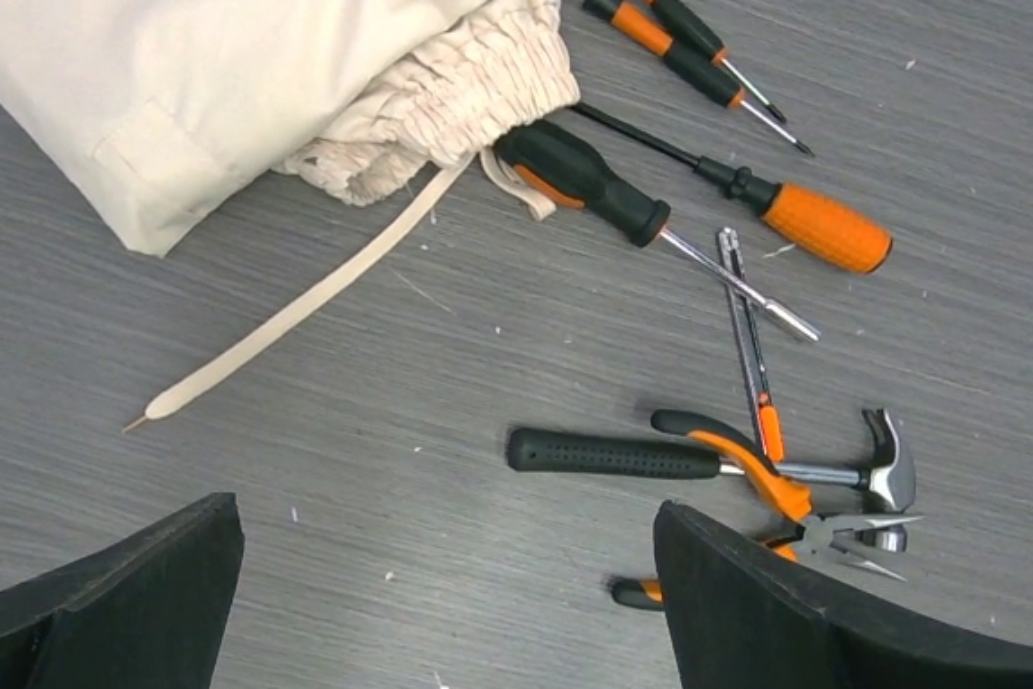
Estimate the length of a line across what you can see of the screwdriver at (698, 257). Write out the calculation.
Physical size ≈ 19.0 cm
Opposite edges: (510, 132), (819, 338)
Apparent size = √((819 − 510)² + (338 − 132)²) = 371 px
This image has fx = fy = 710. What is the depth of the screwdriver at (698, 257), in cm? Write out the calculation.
Distance from the camera = focal length × physical size ÷ apparent size = 710 × 19.0 ÷ 371 = 36.4 cm
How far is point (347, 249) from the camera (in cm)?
35.3
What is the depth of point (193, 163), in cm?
31.1
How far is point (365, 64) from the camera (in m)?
0.30
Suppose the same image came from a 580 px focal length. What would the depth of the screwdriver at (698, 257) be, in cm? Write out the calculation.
Distance from the camera = focal length × physical size ÷ apparent size = 580 × 19.0 ÷ 371 = 29.7 cm
